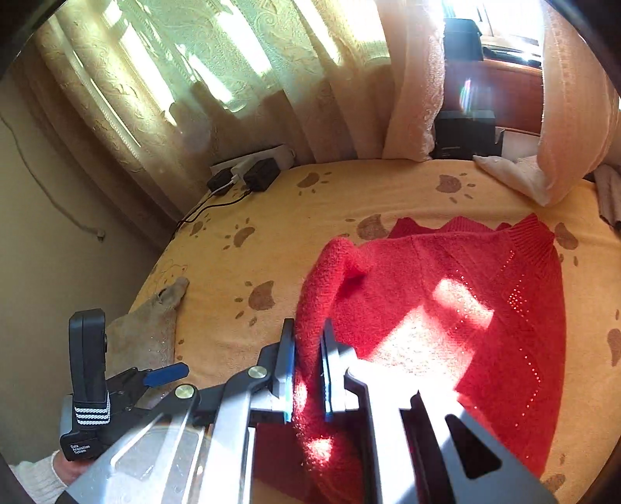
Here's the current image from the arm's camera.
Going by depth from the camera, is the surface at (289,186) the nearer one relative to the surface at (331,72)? no
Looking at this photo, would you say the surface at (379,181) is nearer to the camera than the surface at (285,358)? no
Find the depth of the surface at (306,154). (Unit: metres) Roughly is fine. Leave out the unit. 0.44
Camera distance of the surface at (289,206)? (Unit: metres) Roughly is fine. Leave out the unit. 0.39
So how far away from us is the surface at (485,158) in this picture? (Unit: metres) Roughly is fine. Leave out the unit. 0.25
